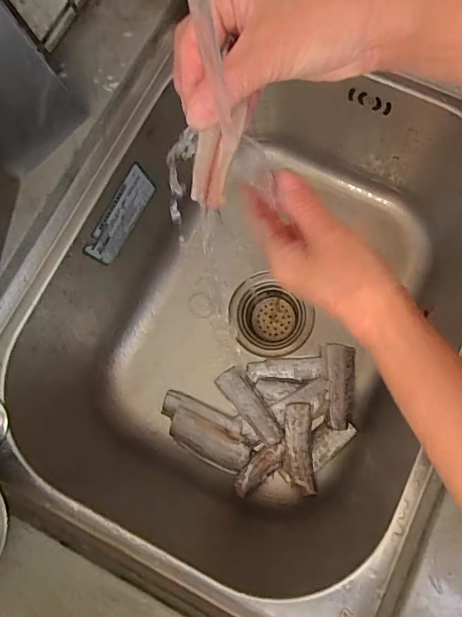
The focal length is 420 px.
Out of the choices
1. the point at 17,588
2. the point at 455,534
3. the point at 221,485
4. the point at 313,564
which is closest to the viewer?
the point at 455,534

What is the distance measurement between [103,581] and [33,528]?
62mm

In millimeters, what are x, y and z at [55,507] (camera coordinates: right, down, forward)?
(-132, 151, 344)

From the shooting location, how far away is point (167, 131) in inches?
16.56

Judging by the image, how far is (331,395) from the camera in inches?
19.03

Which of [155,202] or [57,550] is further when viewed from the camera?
[155,202]

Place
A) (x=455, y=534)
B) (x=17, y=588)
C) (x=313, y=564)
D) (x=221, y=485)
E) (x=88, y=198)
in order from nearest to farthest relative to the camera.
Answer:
(x=455, y=534), (x=17, y=588), (x=88, y=198), (x=313, y=564), (x=221, y=485)

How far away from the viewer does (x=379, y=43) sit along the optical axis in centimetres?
19.9

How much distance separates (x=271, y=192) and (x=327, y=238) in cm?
4.6

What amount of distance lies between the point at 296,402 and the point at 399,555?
0.211 m

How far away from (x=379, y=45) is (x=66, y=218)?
284 mm

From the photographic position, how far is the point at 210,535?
1.445ft

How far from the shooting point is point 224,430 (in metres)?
0.495

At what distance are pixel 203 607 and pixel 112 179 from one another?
34.9 cm

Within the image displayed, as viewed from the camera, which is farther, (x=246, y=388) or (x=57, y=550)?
(x=246, y=388)

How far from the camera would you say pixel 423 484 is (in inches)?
12.05

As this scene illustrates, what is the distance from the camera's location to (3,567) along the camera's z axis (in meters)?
0.310

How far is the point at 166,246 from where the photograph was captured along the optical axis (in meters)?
0.524

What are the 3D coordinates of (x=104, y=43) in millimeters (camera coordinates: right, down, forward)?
(-107, -230, 362)

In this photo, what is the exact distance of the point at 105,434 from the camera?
0.470 meters

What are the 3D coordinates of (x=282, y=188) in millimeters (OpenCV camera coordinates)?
(33, -76, 257)

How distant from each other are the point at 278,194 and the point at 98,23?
25.6 cm

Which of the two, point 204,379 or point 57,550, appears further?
point 204,379
